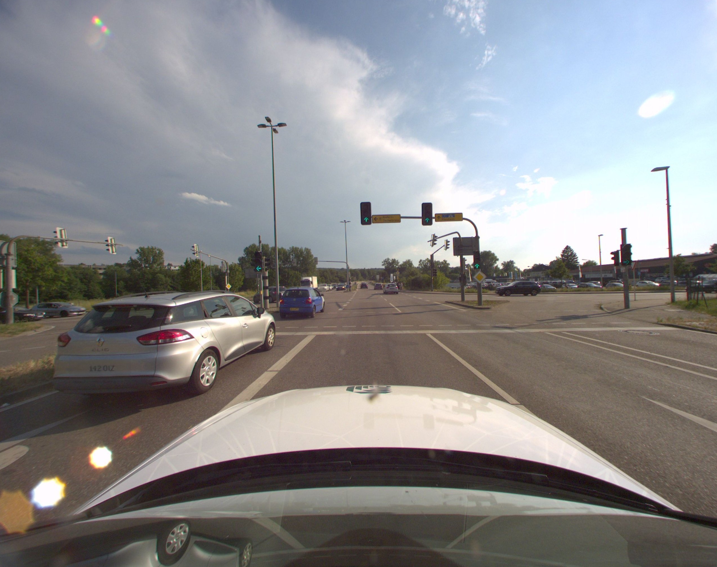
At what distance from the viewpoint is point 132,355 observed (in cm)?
309

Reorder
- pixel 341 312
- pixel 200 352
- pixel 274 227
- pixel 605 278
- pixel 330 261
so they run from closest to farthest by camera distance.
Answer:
1. pixel 200 352
2. pixel 341 312
3. pixel 274 227
4. pixel 330 261
5. pixel 605 278

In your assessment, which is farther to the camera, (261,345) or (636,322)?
(636,322)

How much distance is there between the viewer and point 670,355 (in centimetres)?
524

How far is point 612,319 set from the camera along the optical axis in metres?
10.4

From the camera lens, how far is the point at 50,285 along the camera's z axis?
1489 inches

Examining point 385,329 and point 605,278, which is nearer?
point 385,329

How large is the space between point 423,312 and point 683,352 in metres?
9.44

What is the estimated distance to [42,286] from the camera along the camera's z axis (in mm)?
37498

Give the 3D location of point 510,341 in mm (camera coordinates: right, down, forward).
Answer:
(3910, 1468, 6900)

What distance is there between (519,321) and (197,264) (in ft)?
198

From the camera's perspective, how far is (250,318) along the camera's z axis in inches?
222

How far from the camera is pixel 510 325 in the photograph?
31.4ft

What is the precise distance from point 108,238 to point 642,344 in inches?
1272

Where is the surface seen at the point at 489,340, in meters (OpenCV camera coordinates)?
(3.43, 1.48, 7.06)

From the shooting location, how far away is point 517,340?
6952mm

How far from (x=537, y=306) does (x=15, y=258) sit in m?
32.0

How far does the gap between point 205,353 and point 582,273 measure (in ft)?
305

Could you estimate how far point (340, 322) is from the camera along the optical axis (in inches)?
431

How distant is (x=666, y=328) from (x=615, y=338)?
3.10 meters

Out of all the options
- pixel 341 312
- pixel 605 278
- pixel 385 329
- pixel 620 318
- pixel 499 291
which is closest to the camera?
pixel 385 329

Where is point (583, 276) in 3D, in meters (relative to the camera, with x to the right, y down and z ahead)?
(61.11, -1.89, 72.48)

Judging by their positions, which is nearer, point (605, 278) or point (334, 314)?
point (334, 314)
